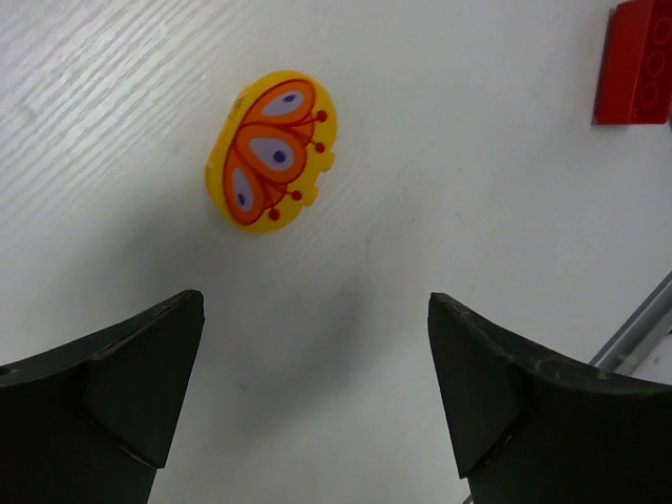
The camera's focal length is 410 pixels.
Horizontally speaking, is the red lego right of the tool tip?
yep
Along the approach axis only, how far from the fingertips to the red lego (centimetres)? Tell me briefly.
Looking down the gripper's axis, the fingertips are behind the red lego by 13.1 cm.
